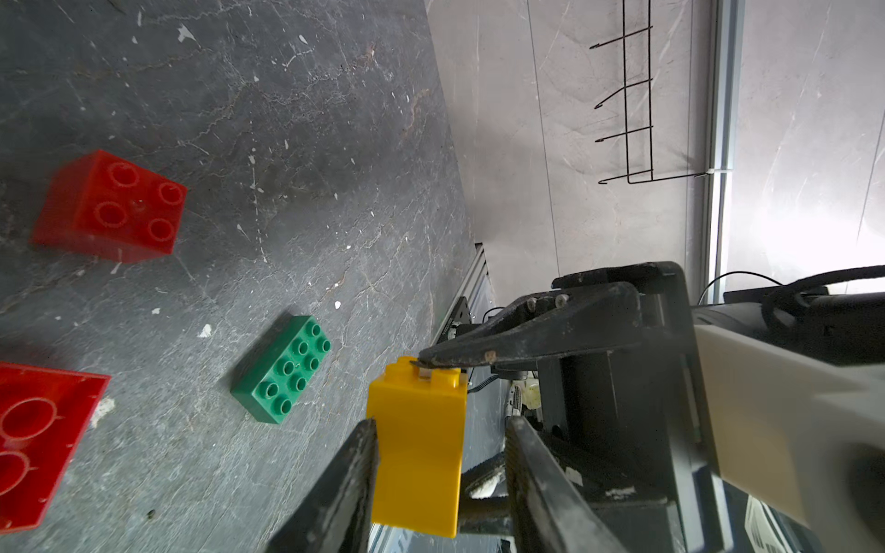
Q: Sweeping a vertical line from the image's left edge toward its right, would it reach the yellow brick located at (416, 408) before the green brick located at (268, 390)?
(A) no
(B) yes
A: A
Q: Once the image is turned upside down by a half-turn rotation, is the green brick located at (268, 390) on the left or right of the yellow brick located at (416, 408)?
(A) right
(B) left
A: A
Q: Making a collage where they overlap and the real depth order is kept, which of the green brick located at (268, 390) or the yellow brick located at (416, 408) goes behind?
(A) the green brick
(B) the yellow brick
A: A
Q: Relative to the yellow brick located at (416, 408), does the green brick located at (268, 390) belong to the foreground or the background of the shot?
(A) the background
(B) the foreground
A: A
